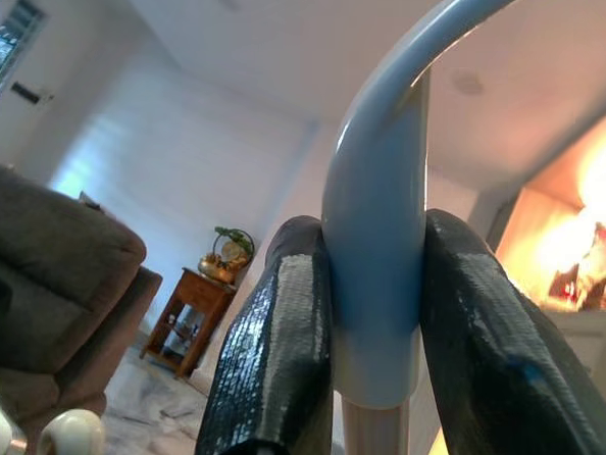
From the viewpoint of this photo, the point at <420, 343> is 92 millimeters away.
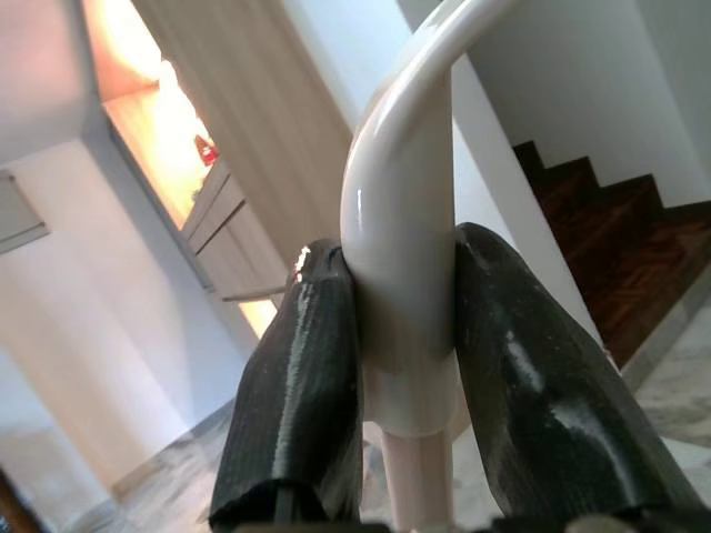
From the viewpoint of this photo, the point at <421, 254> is 77 millimeters away.
